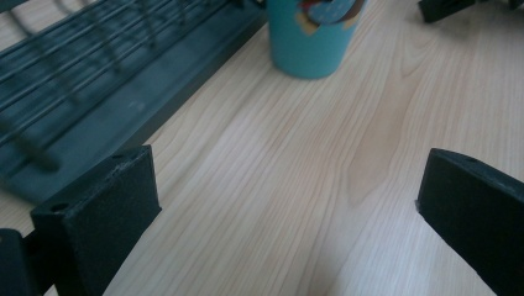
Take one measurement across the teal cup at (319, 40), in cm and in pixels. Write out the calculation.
Physical size ~ 5.7 cm
Edge pixels: (270, 40), (350, 40)
Size in the image = 350 - 270 = 80 px
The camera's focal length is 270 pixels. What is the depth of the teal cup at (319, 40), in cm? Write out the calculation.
Distance from the camera = focal length * physical size / size in the image = 270 * 5.7 / 80 = 19.2 cm
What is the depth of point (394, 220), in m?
0.149
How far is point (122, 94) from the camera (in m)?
0.170
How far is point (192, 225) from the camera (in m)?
0.145
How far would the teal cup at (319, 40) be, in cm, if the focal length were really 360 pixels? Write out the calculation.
Distance from the camera = focal length * physical size / size in the image = 360 * 5.7 / 80 = 25.6 cm
